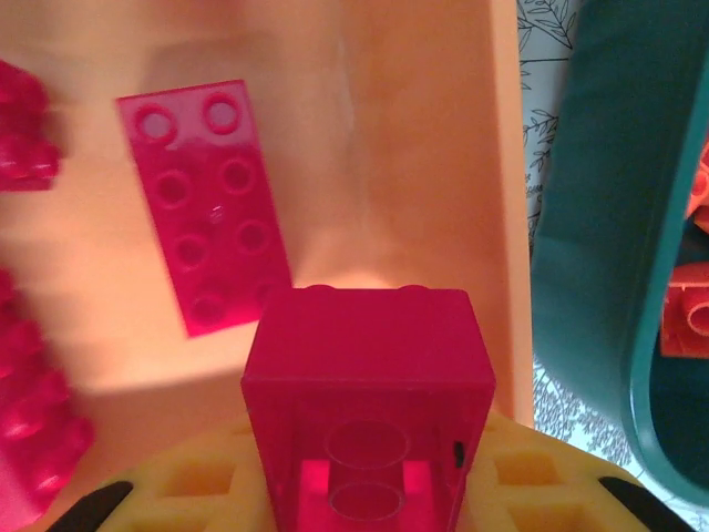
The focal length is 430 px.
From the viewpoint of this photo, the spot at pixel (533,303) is 0.154 m away.
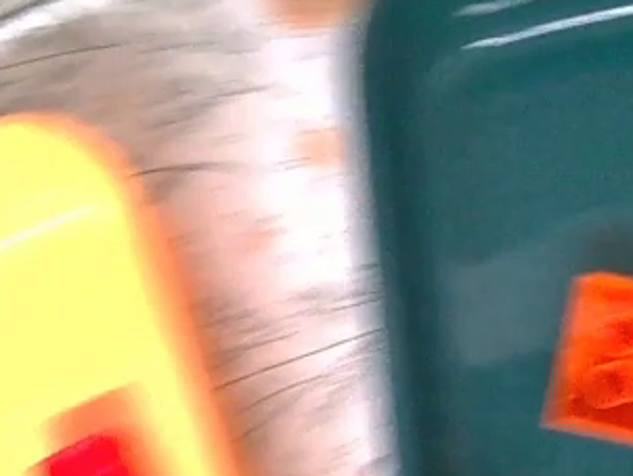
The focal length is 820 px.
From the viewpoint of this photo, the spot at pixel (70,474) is 0.283 m away.
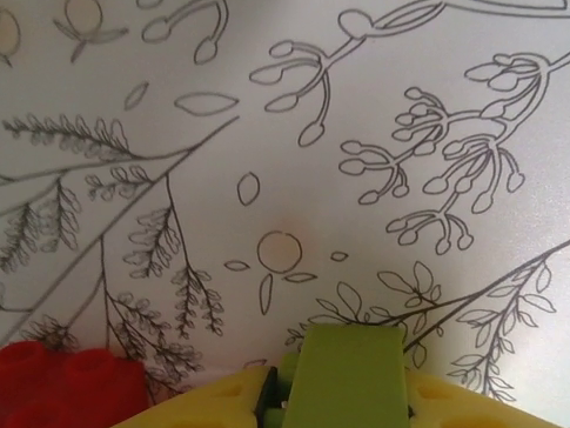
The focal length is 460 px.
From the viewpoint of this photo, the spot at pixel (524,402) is 0.092 m away.
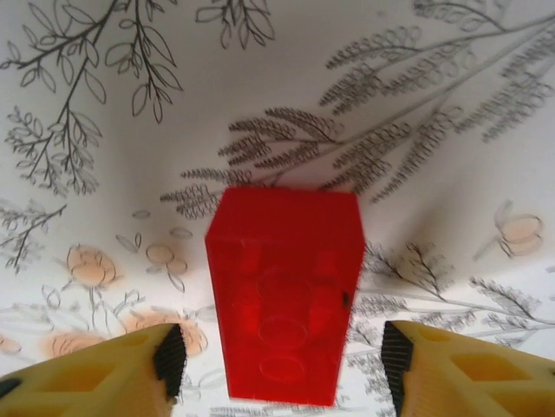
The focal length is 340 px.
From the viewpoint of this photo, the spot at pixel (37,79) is 0.076 m away.
